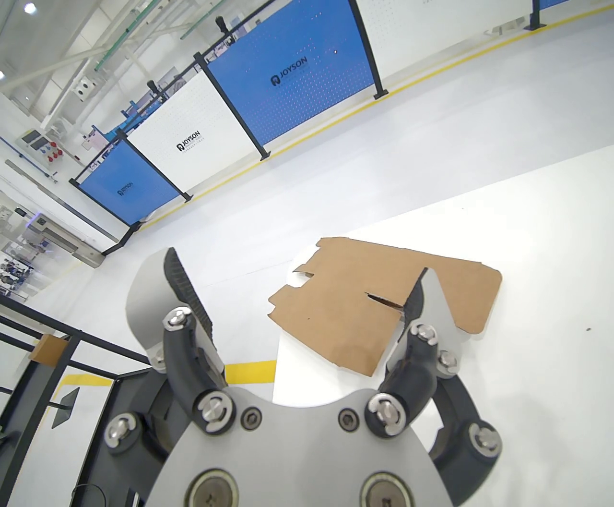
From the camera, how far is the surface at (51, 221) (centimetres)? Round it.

approximately 286 centimetres

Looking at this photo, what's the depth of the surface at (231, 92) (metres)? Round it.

approximately 2.13 metres

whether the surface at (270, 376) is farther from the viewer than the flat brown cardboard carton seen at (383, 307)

yes

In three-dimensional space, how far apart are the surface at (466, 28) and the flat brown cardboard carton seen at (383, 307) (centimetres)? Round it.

approximately 263 centimetres

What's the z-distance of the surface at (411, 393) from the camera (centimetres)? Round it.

approximately 7 centimetres

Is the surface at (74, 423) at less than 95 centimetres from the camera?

no

